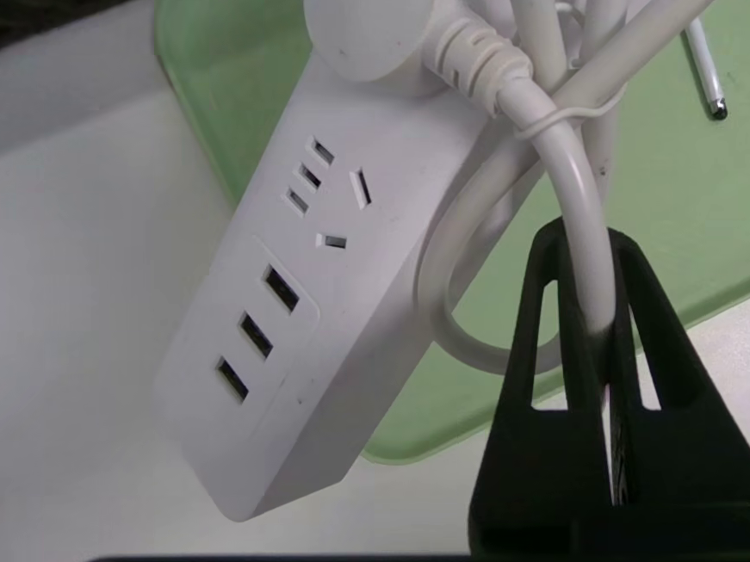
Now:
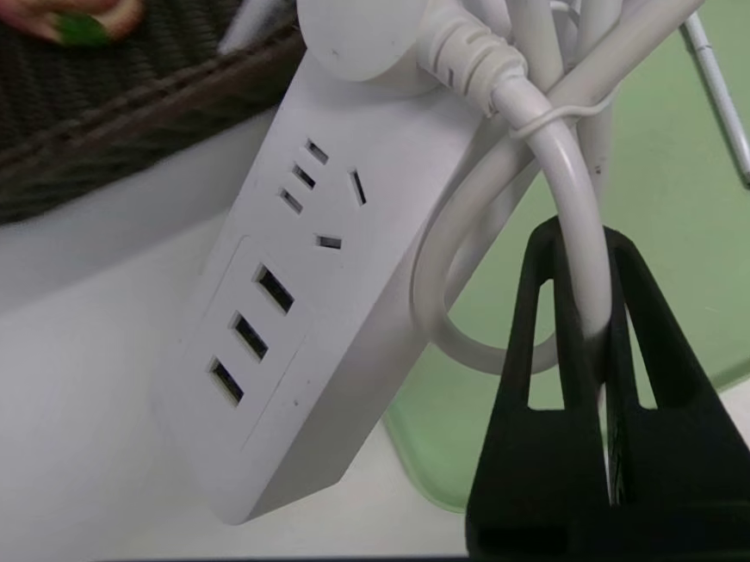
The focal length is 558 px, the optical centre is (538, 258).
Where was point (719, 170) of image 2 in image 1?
[683, 100]
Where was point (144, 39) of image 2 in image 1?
out of view
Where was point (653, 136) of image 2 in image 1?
hidden
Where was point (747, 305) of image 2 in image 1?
[705, 245]
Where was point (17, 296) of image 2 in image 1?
out of view
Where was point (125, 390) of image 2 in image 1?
out of view
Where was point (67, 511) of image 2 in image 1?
out of view
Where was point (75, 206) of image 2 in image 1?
out of view
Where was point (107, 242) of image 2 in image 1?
out of view
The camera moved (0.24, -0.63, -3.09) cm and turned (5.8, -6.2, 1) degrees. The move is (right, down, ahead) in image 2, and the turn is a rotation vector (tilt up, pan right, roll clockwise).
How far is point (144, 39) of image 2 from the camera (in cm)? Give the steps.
Match in image 1: out of view, so can't triangulate
Estimated depth ≈ 34.1 cm
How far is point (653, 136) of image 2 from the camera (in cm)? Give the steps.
Match in image 1: hidden, so can't triangulate
Estimated depth ≈ 34.0 cm
